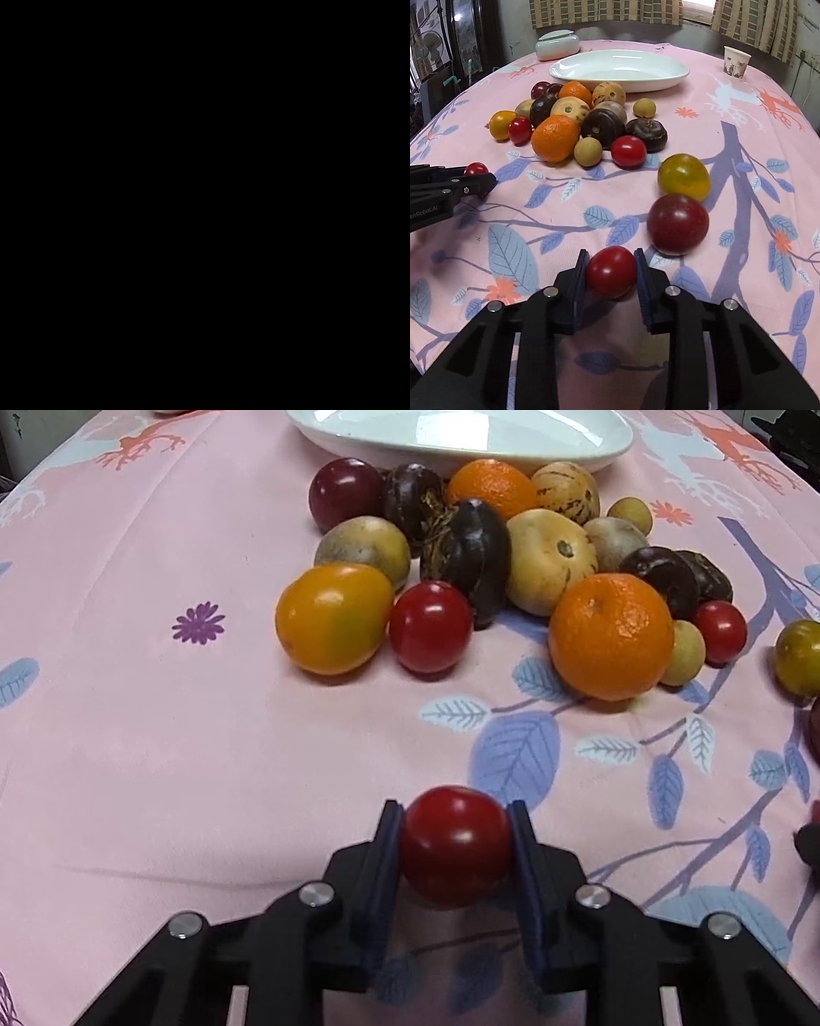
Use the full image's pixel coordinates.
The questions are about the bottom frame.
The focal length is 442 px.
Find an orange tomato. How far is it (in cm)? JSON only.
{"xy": [334, 618], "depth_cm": 13.7}
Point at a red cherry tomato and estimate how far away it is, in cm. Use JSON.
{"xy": [455, 844], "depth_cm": 10.2}
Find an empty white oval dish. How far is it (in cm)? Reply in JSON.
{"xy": [461, 417], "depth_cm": 30.5}
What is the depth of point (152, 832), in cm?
11.3
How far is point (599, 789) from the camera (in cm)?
13.9
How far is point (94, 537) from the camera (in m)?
0.192
